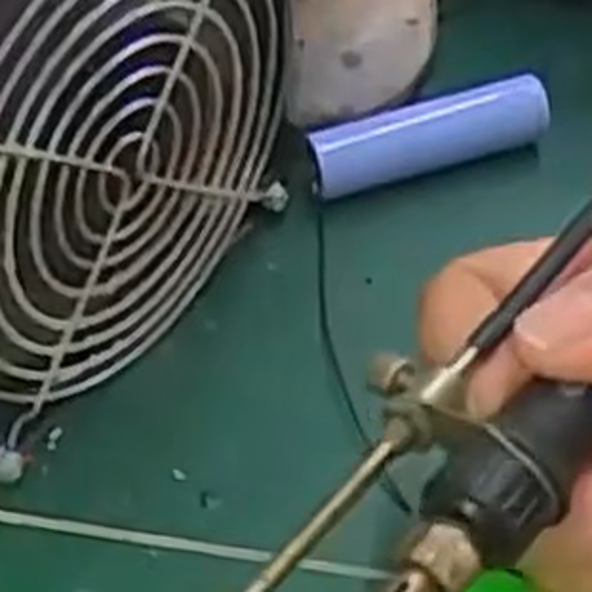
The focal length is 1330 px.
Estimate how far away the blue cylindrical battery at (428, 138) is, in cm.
35.8
